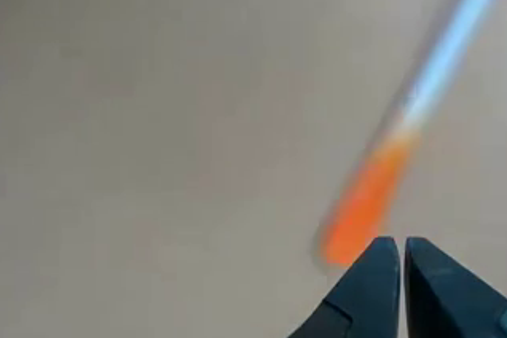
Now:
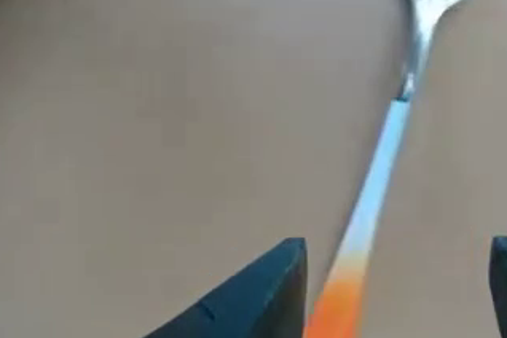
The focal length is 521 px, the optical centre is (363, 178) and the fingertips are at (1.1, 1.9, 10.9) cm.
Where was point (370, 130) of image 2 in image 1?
[442, 5]
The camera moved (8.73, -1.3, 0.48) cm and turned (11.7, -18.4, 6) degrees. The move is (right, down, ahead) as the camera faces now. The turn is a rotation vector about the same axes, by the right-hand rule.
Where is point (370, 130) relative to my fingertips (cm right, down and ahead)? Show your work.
Same point in image 1: (442, 5)
Lens distortion: small
With the camera's turn undone = (442, 5) rotated by (-11.7, 18.4, -6) degrees = (605, 90)
Disparity in x = 605 - 370 = 235 px
Pixels from centre = 605 - 363 = 242 px
Depth = (focal length × move right - pixels from centre × move ahead) / disparity = (521 × 8.73 - 242 × 0.48) / 235 = (4548.33 - 116.16) / 235 = 4432.17 / 235 = 18.9 cm
Right of the camera = (x - centre x) × depth / focal length = (370 - 363) × 18.9 / 521 = 0.3 cm
Down from the camera = (y - centre y) × depth / focal length = (130 - 178) × 18.9 / 521 = -1.7 cm
Offset = (right, down, depth) - fingertips = (0.3, -1.7, 18.9) - (1.1, 1.9, 10.9) = (-0.8, -3.6, 8.0) cm
Would closing now pinch that exact spot? no
